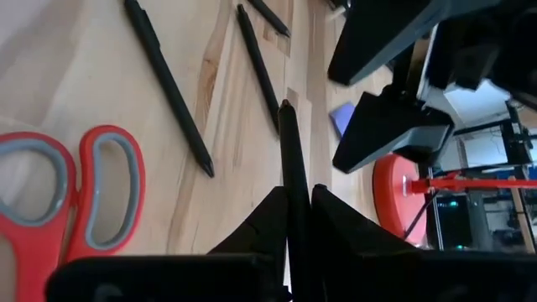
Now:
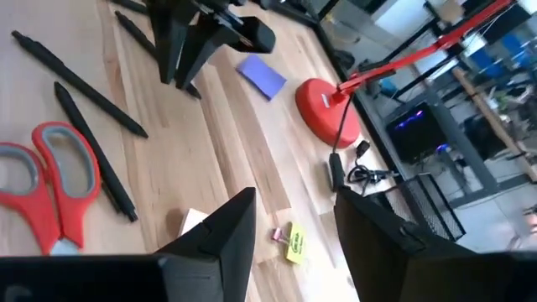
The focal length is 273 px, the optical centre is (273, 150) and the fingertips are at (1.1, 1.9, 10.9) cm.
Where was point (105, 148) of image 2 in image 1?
[160, 175]
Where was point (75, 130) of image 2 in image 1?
[136, 146]
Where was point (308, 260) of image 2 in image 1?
out of view
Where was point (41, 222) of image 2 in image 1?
[31, 277]
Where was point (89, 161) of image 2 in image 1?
[135, 198]
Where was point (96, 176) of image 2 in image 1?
[133, 226]
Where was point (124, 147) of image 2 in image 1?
[182, 180]
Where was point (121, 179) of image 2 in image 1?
[160, 230]
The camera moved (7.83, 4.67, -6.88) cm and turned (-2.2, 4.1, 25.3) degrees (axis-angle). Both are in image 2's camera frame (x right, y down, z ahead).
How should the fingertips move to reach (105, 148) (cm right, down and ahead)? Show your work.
Same point in image 1: (160, 175)
Lens distortion: small
Without the rotation = (160, 175) rotated by (2.2, -4.1, -25.3) degrees = (158, 217)
Disparity in y = 217 - 148 = 69 px
Pixels from centre = 217 - 150 = 67 px
Depth = (focal length · move down - pixels from centre · move ahead) / disparity = (273 · 4.67 - 67 · (-6.88)) / 69 = (1274.91 - (-460.96)) / 69 = 1735.87 / 69 = 25.2 cm
Right of the camera ≈ -15.8 cm
Down from the camera ≈ -0.3 cm
From the fingertips = (right, down, depth) - fingertips = (-15.8, -0.3, 25.2) - (1.1, 1.9, 10.9) = (-16.9, -2.2, 14.3) cm
Between the fingers? no
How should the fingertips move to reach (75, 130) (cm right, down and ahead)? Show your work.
Same point in image 1: (136, 146)
Lens distortion: small
Without the rotation = (136, 146) rotated by (2.2, -4.1, -25.3) degrees = (121, 201)
Disparity in y = 201 - 130 = 71 px
Pixels from centre = 201 - 150 = 51 px
Depth = (focal length · move down - pixels from centre · move ahead) / disparity = (273 · 4.67 - 51 · (-6.88)) / 71 = (1274.91 - (-350.88)) / 71 = 1625.79 / 71 = 22.9 cm
Right of the camera ≈ -16.9 cm
Down from the camera ≈ -1.7 cm
From the fingertips = (right, down, depth) - fingertips = (-16.9, -1.7, 22.9) - (1.1, 1.9, 10.9) = (-18.0, -3.6, 12.0) cm
Between the fingers? no
